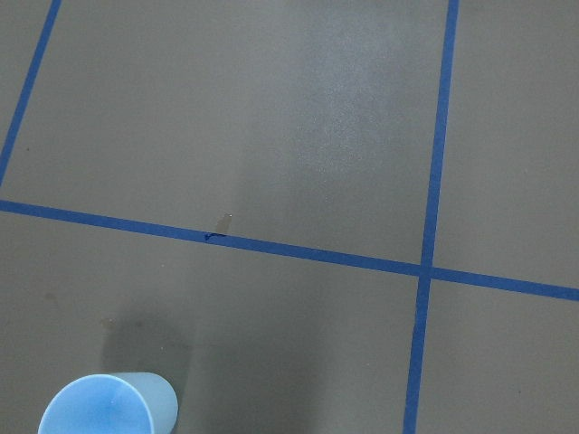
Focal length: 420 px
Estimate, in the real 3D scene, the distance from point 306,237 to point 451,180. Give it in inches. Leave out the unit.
5.4
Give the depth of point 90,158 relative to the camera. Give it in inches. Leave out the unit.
15.3
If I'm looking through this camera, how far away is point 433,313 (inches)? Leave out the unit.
13.6
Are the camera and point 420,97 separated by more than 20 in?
no
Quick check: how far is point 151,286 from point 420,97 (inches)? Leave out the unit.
11.6
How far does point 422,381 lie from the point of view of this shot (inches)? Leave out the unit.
13.2
